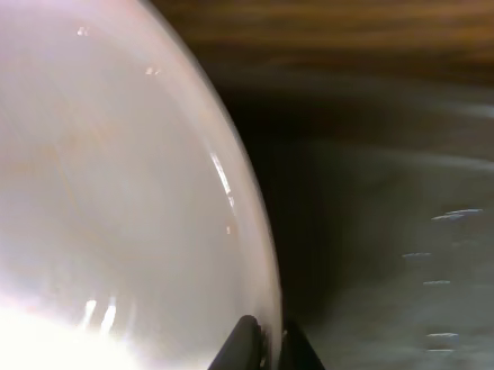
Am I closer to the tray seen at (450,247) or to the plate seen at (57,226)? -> the tray
